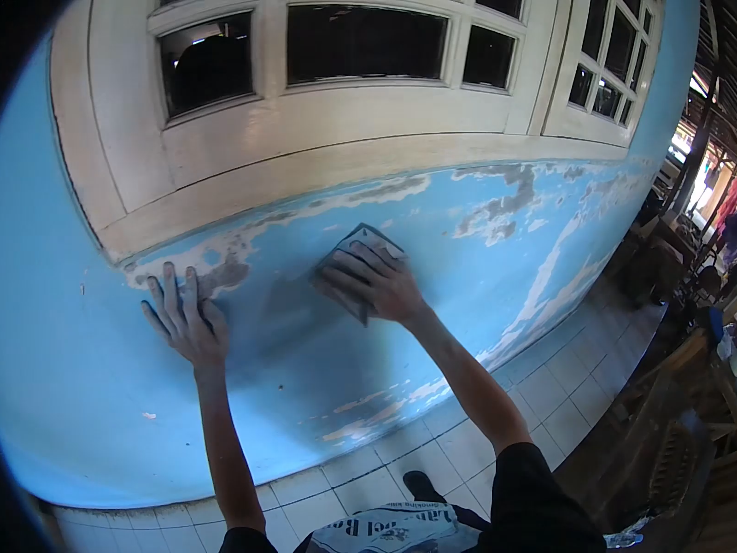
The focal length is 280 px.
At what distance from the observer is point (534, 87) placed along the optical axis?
0.282 m

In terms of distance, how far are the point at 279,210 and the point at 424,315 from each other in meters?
0.253

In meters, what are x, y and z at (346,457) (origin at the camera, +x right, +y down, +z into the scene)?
(-0.145, 0.942, 1.269)

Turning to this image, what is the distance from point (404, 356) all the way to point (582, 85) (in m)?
0.722

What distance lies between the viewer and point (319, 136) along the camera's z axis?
0.793ft

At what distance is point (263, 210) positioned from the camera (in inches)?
10.60

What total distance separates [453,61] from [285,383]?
595 mm

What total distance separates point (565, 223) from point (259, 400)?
34.42 inches

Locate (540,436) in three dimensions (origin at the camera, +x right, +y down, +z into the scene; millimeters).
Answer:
(988, 959, 1247)

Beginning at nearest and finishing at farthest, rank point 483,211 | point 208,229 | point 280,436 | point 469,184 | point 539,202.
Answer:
point 208,229
point 469,184
point 483,211
point 539,202
point 280,436

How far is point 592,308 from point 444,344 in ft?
7.179

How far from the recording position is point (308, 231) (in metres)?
0.314

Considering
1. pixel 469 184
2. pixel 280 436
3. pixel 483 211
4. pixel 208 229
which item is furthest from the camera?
pixel 280 436

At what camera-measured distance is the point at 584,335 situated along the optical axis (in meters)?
1.664

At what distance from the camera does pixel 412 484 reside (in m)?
1.118

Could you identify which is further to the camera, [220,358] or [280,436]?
[280,436]

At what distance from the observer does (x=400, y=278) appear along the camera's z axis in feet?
1.318

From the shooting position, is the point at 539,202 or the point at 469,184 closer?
the point at 469,184

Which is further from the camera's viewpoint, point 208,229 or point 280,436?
point 280,436

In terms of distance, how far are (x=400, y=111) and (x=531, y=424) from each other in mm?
1742

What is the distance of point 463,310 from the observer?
2.251ft

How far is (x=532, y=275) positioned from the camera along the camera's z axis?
75.5 cm

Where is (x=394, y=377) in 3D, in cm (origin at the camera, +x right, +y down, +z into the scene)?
(7.0, 28.6, 77.1)
